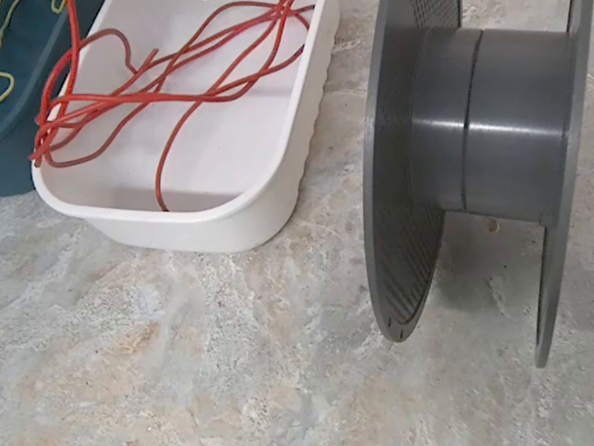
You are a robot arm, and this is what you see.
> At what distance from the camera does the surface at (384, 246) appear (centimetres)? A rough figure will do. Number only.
23
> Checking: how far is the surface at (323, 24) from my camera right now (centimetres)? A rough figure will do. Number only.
41
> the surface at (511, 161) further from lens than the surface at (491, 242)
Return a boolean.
False
